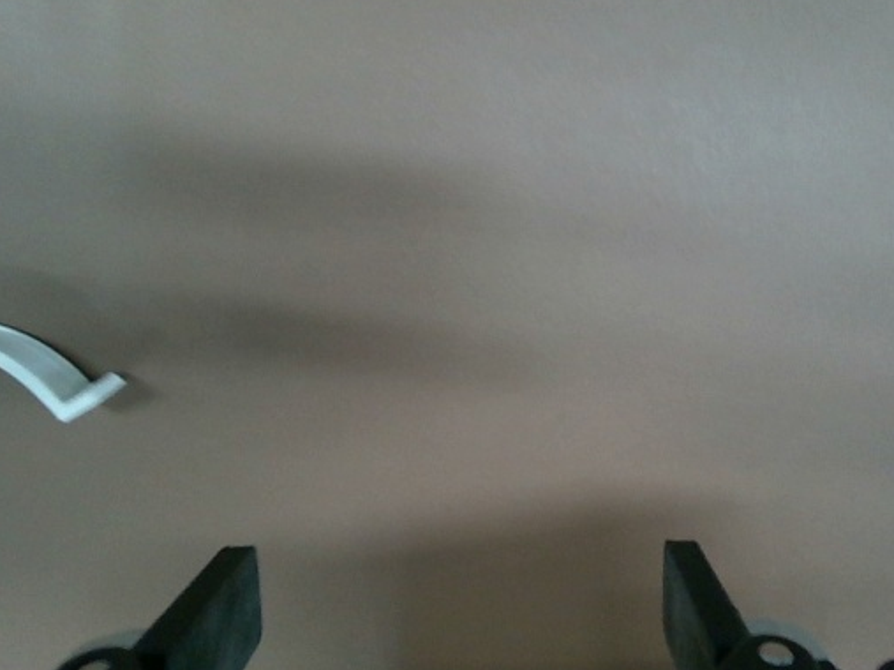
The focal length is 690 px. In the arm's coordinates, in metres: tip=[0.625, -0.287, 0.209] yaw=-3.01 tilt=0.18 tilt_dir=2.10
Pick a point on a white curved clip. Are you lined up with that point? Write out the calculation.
White curved clip: at (57, 383)
Spot straight below the gripper: (460, 313)
Error right in the image ≈ -0.209 m
Error up in the image ≈ -0.024 m
Image right, in the arm's axes = (cos(yaw), sin(yaw)) = (cos(-3.01), sin(-3.01)) = (-0.991, -0.131)
Image up, in the arm's axes = (-sin(yaw), cos(yaw)) = (0.131, -0.991)
Move = error right × image right + error up × image up = -0.209 × (-0.991, -0.131) + (-0.024) × (0.131, -0.991) = (0.204, 0.051) m
New position = tip + move = (0.625, -0.287) + (0.204, 0.051) = (0.829, -0.236) m
Length of the move = √(0.204² + 0.051²) = 0.210 m
Lined up (within 0.02 m)? 0.210 ≥ 0.02, so no
